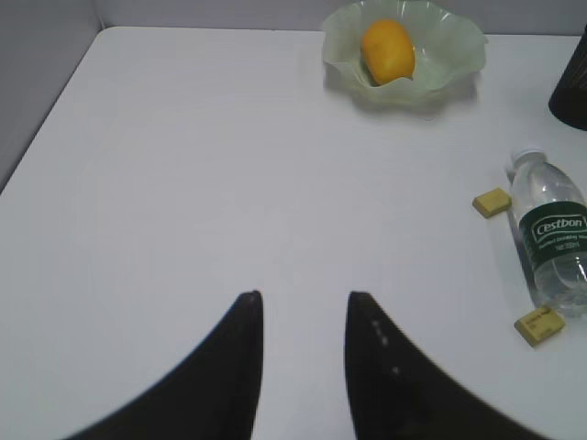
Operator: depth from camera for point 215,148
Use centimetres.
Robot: 51.1 centimetres
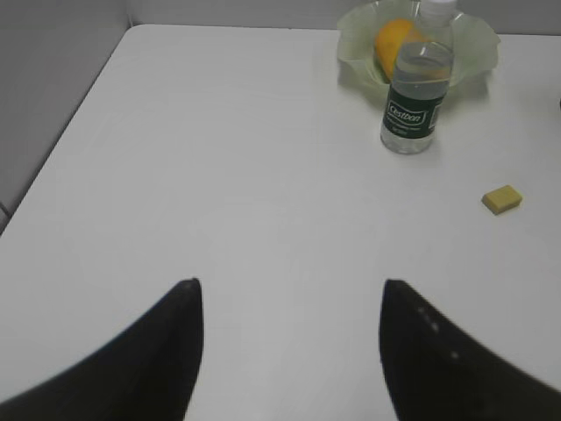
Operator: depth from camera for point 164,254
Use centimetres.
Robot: 40.8 centimetres
